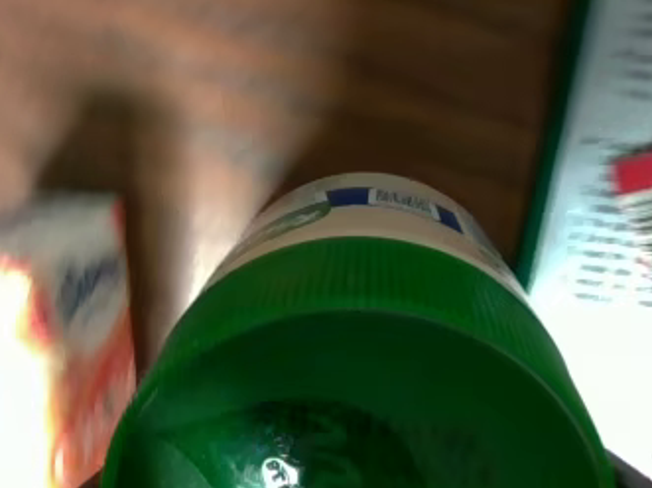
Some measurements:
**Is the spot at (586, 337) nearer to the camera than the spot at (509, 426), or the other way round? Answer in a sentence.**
That's the spot at (509, 426).

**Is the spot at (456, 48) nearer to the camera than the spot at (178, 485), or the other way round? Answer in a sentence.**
That's the spot at (178, 485).

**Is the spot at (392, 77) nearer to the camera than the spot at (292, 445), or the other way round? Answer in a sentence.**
That's the spot at (292, 445).

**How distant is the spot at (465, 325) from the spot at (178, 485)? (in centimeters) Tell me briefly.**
Straight line: 3.8 cm.

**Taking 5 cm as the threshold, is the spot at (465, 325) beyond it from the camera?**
Yes

